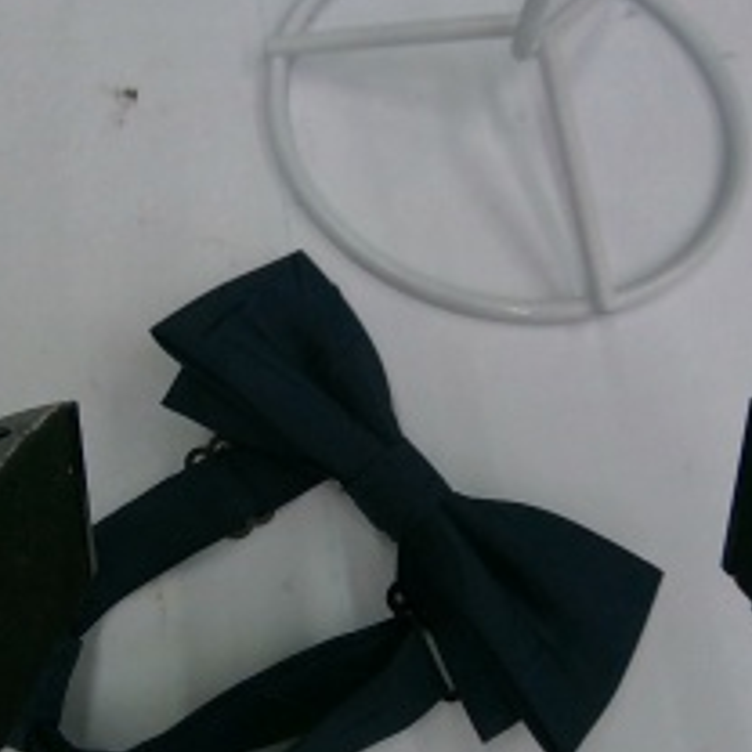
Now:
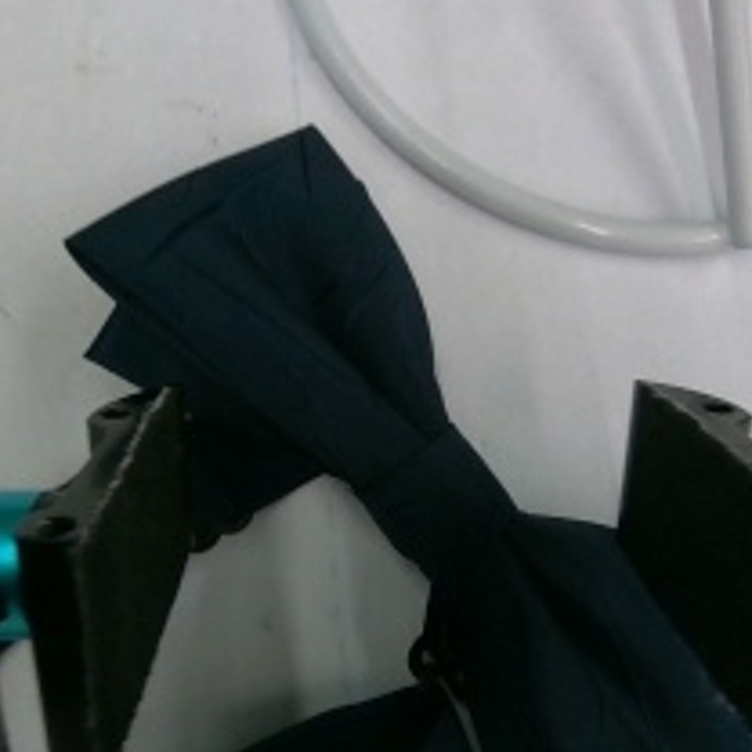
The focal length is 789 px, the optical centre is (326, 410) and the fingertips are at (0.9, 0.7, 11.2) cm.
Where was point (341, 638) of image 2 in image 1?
[340, 592]
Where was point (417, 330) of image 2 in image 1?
[378, 377]
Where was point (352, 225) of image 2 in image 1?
[331, 312]
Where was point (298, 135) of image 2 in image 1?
[292, 257]
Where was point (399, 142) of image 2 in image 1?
[360, 257]
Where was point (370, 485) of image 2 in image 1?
[350, 481]
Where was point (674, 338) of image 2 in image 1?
[561, 378]
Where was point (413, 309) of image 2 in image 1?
[374, 363]
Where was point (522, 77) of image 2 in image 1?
[443, 210]
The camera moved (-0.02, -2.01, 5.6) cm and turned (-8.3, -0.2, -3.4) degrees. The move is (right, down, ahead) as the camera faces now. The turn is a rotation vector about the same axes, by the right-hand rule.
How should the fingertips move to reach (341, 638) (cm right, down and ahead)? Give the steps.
In image 1: (340, 592)
Lens distortion: small
With the camera's turn undone = (340, 592) rotated by (8.3, 0.2, 3.4) degrees = (335, 475)
Disparity in y = 475 − 638 = -163 px
Pixels from centre = 475 − 410 = 65 px
Depth = (focal length × move down − pixels from centre × move ahead) ÷ disparity = (789 × (-2.01) − 65 × 5.6) ÷ (-163) = (-1585.89 − 364) ÷ (-163) = -1949.89 ÷ (-163) = 12.0 cm
Right of the camera = (x − centre x) × depth ÷ focal length = (341 − 326) × 12.0 ÷ 789 = 0.2 cm
Down from the camera = (y − centre y) × depth ÷ focal length = (638 − 410) × 12.0 ÷ 789 = 3.5 cm
From the fingertips = (right, down, depth) − fingertips = (0.2, 3.5, 12.0) − (0.9, 0.7, 11.2) = (-0.7, 2.8, 0.8) cm
Between the fingers? no
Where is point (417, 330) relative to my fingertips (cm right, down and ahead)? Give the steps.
In image 1: (378, 377)
Lens distortion: small
With the camera's turn undone = (378, 377) rotated by (8.3, 0.2, 3.4) degrees = (387, 264)
Disparity in y = 264 − 330 = -66 px
Pixels from centre = 264 − 410 = -146 px
Depth = (focal length × move down − pixels from centre × move ahead) ÷ disparity = (789 × (-2.01) − (-146) × 5.6) ÷ (-66) = (-1585.89 − (-817.6)) ÷ (-66) = -768.29 ÷ (-66) = 11.6 cm
Right of the camera = (x − centre x) × depth ÷ focal length = (417 − 326) × 11.6 ÷ 789 = 1.3 cm
Down from the camera = (y − centre y) × depth ÷ focal length = (330 − 410) × 11.6 ÷ 789 = -1.2 cm
From the fingertips = (right, down, depth) − fingertips = (1.3, -1.2, 11.6) − (0.9, 0.7, 11.2) = (0.4, -1.9, 0.4) cm
Between the fingers? maybe
